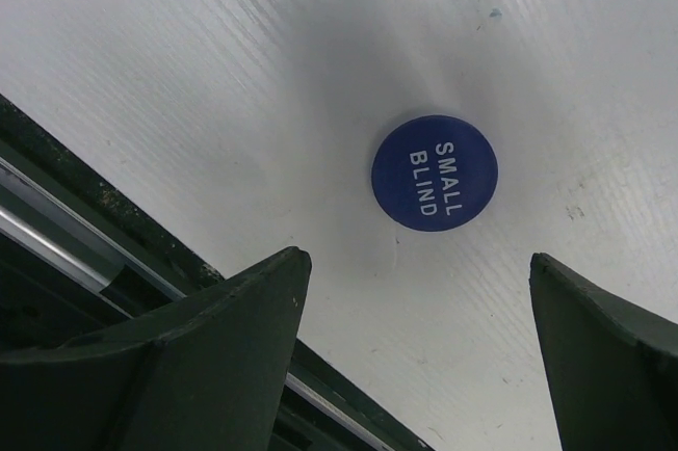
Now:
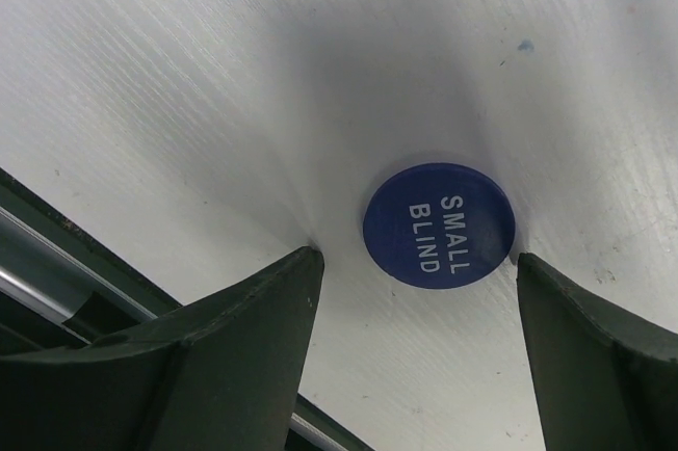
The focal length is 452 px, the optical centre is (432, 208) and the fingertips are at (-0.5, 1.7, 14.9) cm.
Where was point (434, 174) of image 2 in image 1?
[428, 124]
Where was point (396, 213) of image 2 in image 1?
[399, 161]
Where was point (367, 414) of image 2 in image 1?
[376, 368]
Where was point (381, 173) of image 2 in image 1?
[384, 127]
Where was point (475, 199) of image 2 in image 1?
[464, 144]
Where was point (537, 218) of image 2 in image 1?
[515, 160]
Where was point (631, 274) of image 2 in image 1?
[596, 209]
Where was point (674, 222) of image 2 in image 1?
[626, 159]
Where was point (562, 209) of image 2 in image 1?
[535, 151]
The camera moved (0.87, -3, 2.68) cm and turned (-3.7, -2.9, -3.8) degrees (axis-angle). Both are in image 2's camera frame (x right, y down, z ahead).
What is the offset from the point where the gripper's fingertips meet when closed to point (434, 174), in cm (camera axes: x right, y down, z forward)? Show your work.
Same point in image 1: (428, 124)
Lens distortion: small
Without the rotation = (428, 124) rotated by (3.7, 2.9, 3.8) degrees = (458, 94)
Disparity in y = 94 - 174 = -80 px
Pixels from centre = 94 - 208 = -114 px
Depth = (focal length * move down - pixels from centre * move ahead) / disparity = (452 * (-3) - (-114) * 2.68) / (-80) = (-1356 - (-305.52)) / (-80) = -1050.48 / (-80) = 13.1 cm
Right of the camera = (x - centre x) * depth / focal length = (434 - 432) * 13.1 / 452 = 0.1 cm
Down from the camera = (y - centre y) * depth / focal length = (174 - 208) * 13.1 / 452 = -1.0 cm
From the fingertips = (right, down, depth) - fingertips = (0.1, -1.0, 13.1) - (-0.5, 1.7, 14.9) = (0.6, -2.7, -1.8) cm
Would the fingertips close on that exact spot? no
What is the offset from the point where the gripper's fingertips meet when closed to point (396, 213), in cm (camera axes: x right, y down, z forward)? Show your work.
Same point in image 1: (399, 161)
Lens distortion: small
Without the rotation = (399, 161) rotated by (3.7, 2.9, 3.8) degrees = (426, 130)
Disparity in y = 130 - 213 = -83 px
Pixels from centre = 130 - 208 = -78 px
Depth = (focal length * move down - pixels from centre * move ahead) / disparity = (452 * (-3) - (-78) * 2.68) / (-83) = (-1356 - (-209.04)) / (-83) = -1146.96 / (-83) = 13.8 cm
Right of the camera = (x - centre x) * depth / focal length = (396 - 432) * 13.8 / 452 = -1.1 cm
Down from the camera = (y - centre y) * depth / focal length = (213 - 208) * 13.8 / 452 = 0.2 cm
From the fingertips = (right, down, depth) - fingertips = (-1.1, 0.2, 13.8) - (-0.5, 1.7, 14.9) = (-0.6, -1.5, -1.1) cm
Would the fingertips close on that exact spot? maybe
